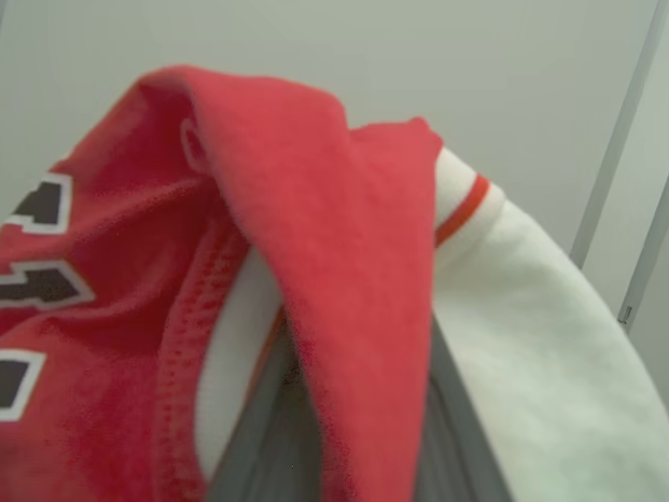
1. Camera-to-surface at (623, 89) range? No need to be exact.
1.00 m.
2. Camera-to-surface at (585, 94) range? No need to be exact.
0.93 m.
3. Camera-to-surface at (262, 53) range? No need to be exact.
0.57 m.
